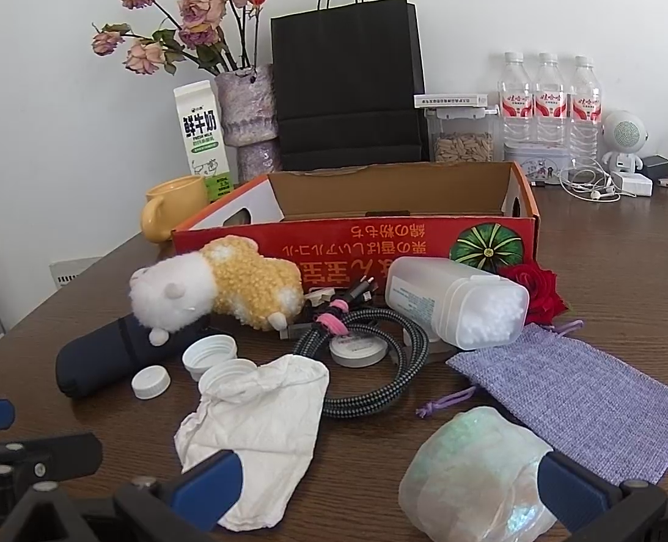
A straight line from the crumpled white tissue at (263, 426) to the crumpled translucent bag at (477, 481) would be 13.0 centimeters long.
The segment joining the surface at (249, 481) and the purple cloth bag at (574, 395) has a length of 18.6 centimeters.
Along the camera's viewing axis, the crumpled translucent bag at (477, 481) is 14.3 centimeters out.
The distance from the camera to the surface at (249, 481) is 20.9 centimeters.
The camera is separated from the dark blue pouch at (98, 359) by 32.4 centimeters.
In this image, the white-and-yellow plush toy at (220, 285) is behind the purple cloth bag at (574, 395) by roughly 12.0 centimeters.
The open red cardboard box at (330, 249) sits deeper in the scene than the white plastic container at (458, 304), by 11.1 centimeters.
